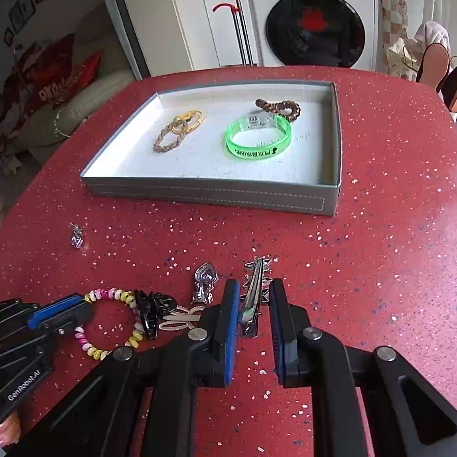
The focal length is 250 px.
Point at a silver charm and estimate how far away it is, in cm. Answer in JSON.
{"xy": [204, 282], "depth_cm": 17.9}
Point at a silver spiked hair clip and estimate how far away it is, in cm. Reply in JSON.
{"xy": [255, 284], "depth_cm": 12.3}
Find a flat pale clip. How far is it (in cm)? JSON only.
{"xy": [179, 320], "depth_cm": 16.2}
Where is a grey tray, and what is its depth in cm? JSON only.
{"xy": [219, 195], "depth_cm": 21.2}
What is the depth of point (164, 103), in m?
0.364
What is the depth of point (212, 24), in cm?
98.5
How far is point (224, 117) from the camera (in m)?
0.314
